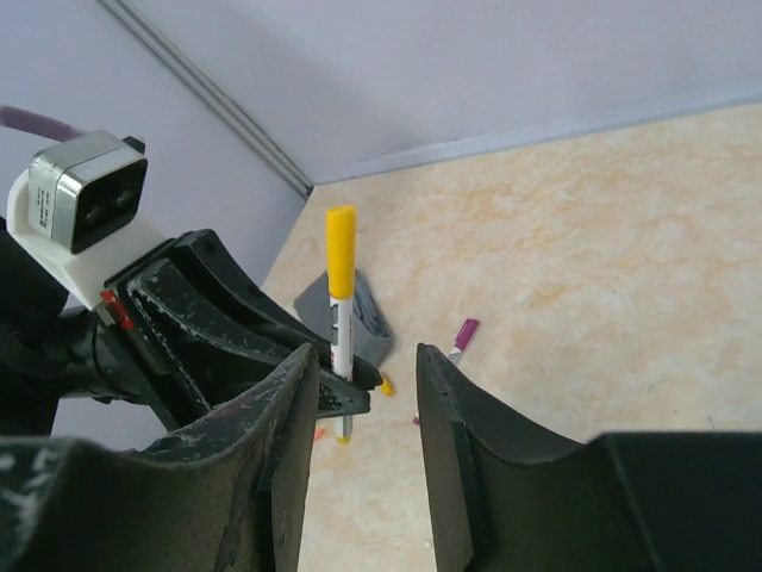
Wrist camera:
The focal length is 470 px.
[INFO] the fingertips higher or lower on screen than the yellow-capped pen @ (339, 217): Lower.
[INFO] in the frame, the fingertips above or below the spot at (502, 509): Above.
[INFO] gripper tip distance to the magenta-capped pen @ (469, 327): 41.8 cm.
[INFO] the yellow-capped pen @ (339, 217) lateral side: Left.
